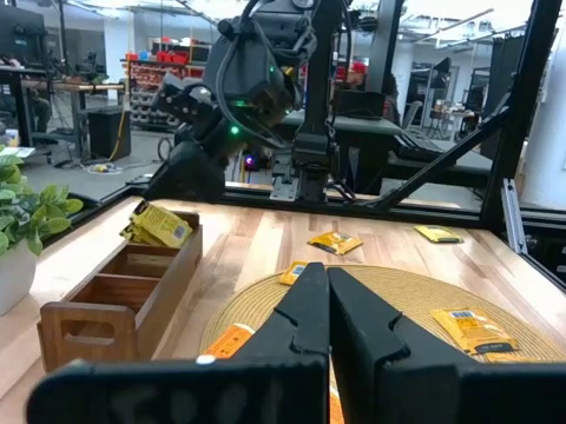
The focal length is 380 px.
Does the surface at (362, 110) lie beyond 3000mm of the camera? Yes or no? no
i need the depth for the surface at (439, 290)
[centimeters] 50.6cm
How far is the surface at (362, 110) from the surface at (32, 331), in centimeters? 94.8cm
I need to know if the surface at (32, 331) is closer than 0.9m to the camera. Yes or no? yes
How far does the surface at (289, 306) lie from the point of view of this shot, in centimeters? 7.8cm
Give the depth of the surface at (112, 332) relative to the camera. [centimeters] 30.3cm
